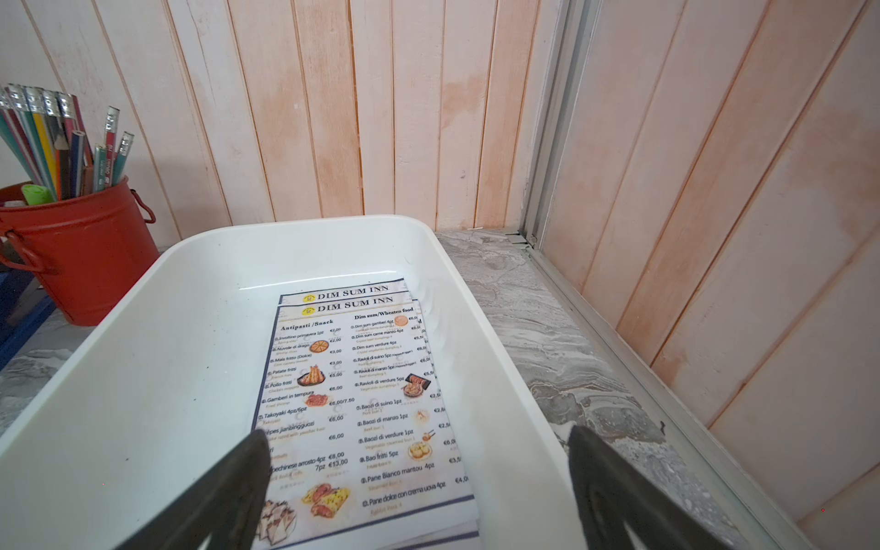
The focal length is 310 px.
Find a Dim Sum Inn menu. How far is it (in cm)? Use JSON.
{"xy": [368, 486], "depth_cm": 18.9}
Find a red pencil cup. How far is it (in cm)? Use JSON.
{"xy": [84, 243], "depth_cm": 27.3}
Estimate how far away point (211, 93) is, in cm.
39.5
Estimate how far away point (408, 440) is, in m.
0.21
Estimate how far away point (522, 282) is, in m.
0.38
